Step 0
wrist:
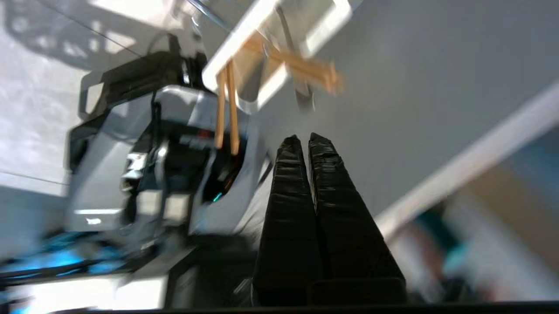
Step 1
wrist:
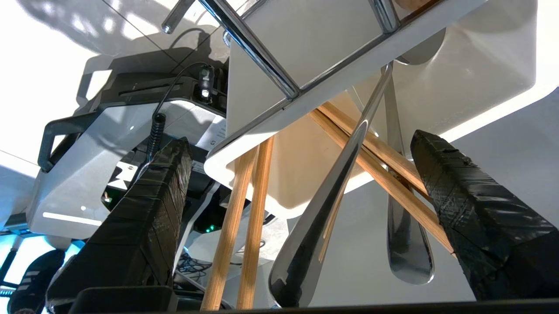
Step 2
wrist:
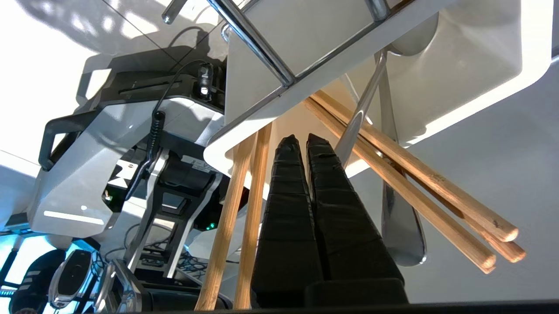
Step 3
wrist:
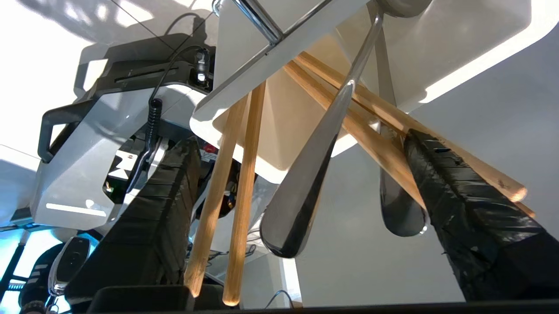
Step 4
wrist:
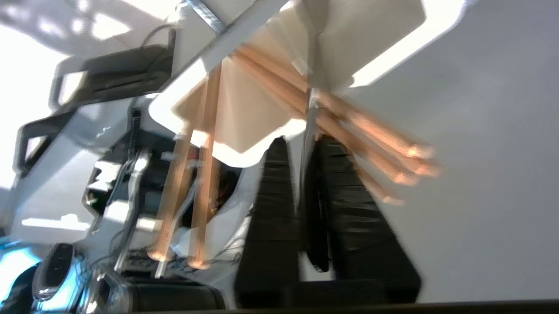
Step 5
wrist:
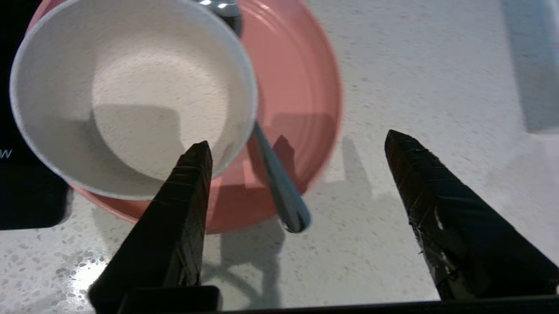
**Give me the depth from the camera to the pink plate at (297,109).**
Looks like 22.7 cm.

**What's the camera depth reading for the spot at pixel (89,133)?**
It's 18.0 cm away.

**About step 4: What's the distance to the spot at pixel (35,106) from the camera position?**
Roughly 74.1 cm.

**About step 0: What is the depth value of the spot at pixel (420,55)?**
28.0 cm.

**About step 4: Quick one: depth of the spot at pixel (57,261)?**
The spot at pixel (57,261) sits about 33.9 cm away.

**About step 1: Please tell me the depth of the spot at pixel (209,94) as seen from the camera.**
Its depth is about 53.6 cm.

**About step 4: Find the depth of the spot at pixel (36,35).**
Around 62.9 cm.

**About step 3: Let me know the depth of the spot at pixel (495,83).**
Close to 18.3 cm.

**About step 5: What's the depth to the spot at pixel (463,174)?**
About 29.1 cm.

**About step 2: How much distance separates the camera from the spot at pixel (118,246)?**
The depth is 131.0 cm.

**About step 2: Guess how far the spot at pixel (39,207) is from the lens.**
Approximately 66.6 cm.

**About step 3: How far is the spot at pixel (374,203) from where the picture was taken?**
Estimated at 21.2 cm.

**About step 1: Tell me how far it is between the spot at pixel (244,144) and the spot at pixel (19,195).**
Straight line: 124.7 cm.

